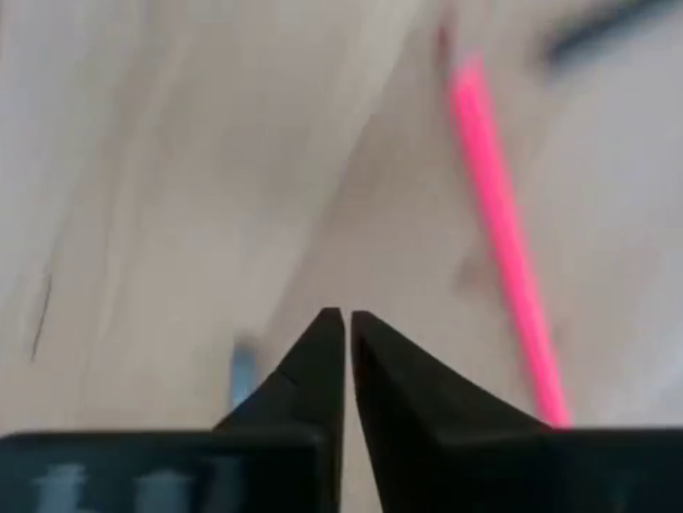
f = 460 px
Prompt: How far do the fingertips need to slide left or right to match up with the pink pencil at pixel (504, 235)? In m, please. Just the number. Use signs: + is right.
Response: 0.050

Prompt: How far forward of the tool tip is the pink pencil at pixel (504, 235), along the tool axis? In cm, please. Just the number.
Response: 3.3

